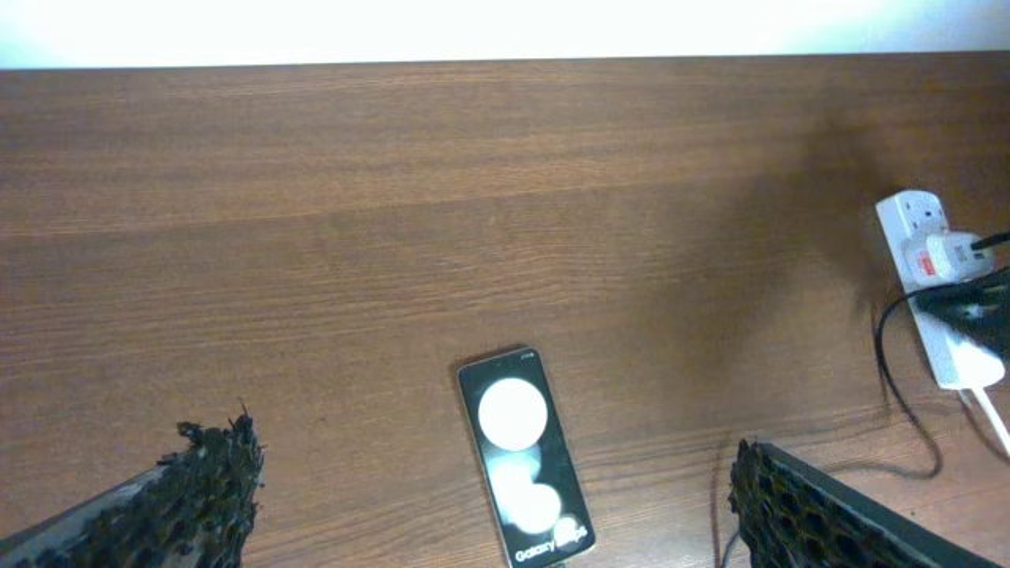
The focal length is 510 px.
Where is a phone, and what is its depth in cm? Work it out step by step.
Position in the image: (545, 526)
Opposite edges: (484, 472), (566, 447)
Span in pixels = √((566 − 484)² + (472 − 447)²) = 86 px
True span ≈ 7.0 cm
Distance = focal length × true span / span in pixels = 510 × 7.0 / 86 = 41.5 cm
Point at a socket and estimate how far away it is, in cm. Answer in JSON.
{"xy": [966, 365], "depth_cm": 50.2}
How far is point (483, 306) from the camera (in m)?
0.443
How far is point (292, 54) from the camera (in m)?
0.455
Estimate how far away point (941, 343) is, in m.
0.512
